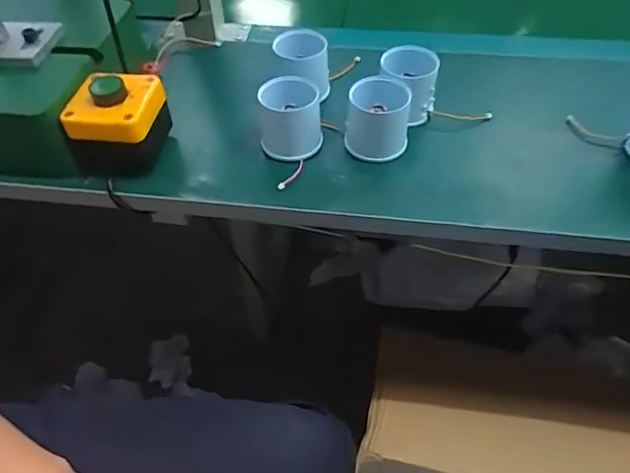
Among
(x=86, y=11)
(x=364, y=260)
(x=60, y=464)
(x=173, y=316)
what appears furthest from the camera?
(x=364, y=260)

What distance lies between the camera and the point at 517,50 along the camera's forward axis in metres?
0.556

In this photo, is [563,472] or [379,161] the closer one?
[379,161]

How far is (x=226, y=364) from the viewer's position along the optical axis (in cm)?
109.8

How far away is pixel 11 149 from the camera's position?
41.2 centimetres

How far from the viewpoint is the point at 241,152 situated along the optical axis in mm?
465

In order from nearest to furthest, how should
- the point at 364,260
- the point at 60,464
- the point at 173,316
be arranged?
the point at 60,464 → the point at 173,316 → the point at 364,260

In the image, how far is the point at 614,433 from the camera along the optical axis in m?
0.590

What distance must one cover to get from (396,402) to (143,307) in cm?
68.4

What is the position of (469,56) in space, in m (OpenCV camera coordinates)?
(0.173, -0.201, 0.561)

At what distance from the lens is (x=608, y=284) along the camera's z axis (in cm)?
110.7

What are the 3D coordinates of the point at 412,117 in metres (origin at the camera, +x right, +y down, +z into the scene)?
(0.091, -0.112, 0.467)

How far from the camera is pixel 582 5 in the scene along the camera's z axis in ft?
3.579

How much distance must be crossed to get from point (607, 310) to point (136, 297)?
1.064 metres

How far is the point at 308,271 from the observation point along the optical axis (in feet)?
4.193

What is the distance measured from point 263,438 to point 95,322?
2.482ft

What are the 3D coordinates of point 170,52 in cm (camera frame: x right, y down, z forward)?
(-16.6, -21.1, 56.4)

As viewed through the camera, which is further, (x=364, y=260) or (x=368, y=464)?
(x=364, y=260)

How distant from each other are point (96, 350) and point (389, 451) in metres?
0.766

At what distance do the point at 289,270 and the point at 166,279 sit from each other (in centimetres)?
31.7

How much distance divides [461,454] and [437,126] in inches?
14.62

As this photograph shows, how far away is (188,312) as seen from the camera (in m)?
1.095

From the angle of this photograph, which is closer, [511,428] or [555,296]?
[511,428]
